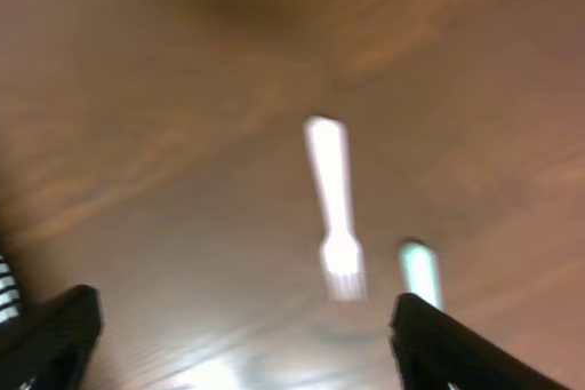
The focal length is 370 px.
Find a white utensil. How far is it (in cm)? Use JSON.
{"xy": [342, 254], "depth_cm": 32.9}
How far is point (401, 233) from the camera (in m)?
0.329
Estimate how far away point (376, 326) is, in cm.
32.9
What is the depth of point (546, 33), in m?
0.327
